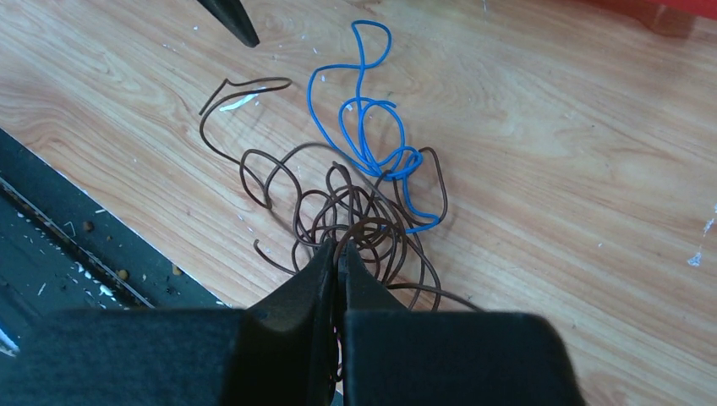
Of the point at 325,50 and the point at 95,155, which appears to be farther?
the point at 95,155

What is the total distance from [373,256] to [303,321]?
0.442 ft

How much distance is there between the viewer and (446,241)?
0.628 ft

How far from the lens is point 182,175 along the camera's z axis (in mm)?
235

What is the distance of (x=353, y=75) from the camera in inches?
8.77

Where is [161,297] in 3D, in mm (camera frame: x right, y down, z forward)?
(-130, 65, 243)

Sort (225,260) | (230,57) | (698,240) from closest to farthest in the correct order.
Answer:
(698,240) < (225,260) < (230,57)

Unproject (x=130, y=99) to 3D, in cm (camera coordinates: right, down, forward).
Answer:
(-16.1, -7.3, 25.7)

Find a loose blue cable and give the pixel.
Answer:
(363, 118)

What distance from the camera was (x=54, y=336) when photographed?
3.2cm

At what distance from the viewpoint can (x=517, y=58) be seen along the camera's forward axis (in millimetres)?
203

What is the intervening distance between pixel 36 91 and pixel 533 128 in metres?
0.36

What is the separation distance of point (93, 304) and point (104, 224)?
0.06 m

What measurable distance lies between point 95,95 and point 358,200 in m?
0.22

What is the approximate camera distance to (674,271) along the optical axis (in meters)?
0.17

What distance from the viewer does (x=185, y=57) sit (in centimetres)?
25.4

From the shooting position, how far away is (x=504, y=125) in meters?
0.20

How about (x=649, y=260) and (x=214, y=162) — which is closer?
(x=649, y=260)
